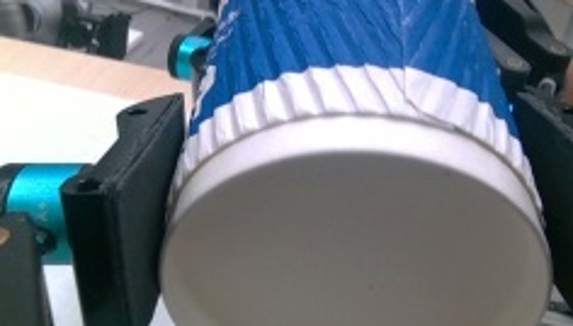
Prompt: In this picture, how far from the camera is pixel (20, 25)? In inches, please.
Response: Roughly 67.0 inches from the viewpoint.

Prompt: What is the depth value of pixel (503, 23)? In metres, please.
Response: 0.181 metres or so.

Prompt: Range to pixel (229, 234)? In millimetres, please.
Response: Looks like 81 millimetres.

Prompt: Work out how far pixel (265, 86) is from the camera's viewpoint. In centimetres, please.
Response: Estimated at 8.3 centimetres.

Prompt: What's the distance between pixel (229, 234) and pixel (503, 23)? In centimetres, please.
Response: Close to 14.4 centimetres.

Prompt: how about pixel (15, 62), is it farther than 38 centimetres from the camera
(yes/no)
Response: Yes.

